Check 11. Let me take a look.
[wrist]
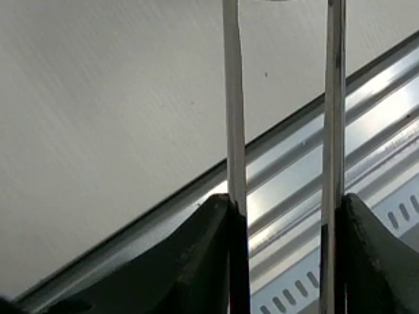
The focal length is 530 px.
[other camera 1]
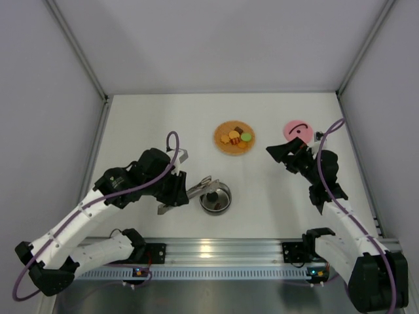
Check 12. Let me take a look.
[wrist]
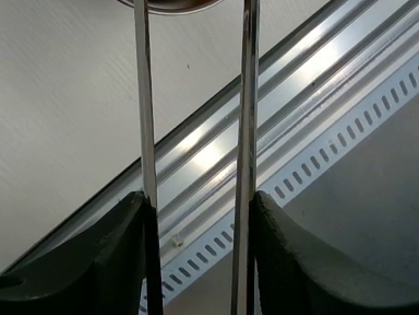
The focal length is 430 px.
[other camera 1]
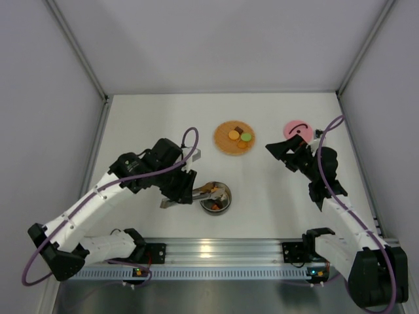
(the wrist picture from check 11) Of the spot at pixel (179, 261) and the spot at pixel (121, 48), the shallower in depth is the spot at pixel (179, 261).
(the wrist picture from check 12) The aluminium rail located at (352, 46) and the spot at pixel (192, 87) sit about 5.8 inches from each other.
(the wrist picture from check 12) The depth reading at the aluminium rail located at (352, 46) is 14.6 inches.
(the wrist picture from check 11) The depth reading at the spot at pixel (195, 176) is 13.8 inches.
